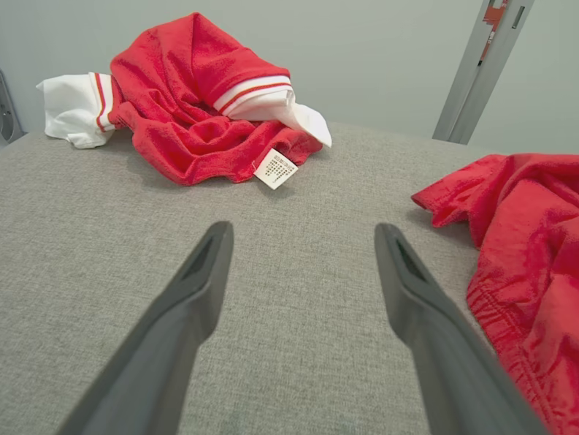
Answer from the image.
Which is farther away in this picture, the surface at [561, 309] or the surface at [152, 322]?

The surface at [561, 309].

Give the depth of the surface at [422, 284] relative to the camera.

3.2 inches.

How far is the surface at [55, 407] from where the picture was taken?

6.1 inches.

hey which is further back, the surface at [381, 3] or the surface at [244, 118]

The surface at [381, 3].

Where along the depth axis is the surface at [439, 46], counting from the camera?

24.6 inches.

